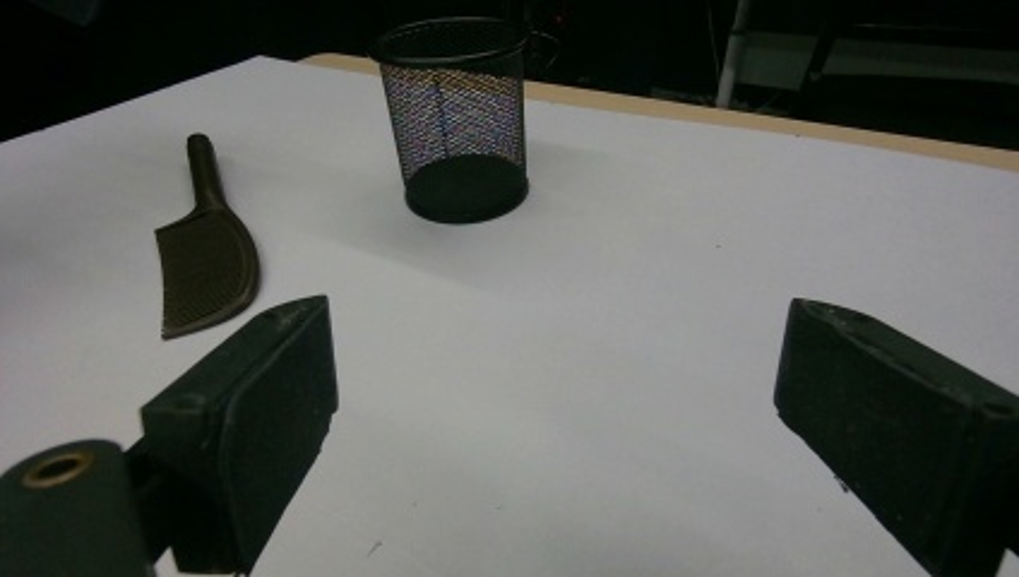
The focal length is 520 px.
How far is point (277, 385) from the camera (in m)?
0.07
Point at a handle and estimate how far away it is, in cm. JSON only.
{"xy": [210, 198], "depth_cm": 34.0}
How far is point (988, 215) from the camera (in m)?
0.30
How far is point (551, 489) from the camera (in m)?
0.19
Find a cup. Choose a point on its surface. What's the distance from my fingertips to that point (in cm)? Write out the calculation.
Where the fingertips would meet: at (549, 318), depth ≈ 11.2 cm
Cup: at (441, 94), depth ≈ 27.2 cm
Forward = object depth - fingertip depth = 27.2 - 11.2 = 16.0 cm
Right of the fingertips ≈ -4.4 cm
Down from the fingertips ≈ -10.7 cm
Distance = sqrt(forward^2 + right^2 + down^2) = sqrt(16.0^2 + (-4.4)^2 + (-10.7)^2) = 19.7 cm
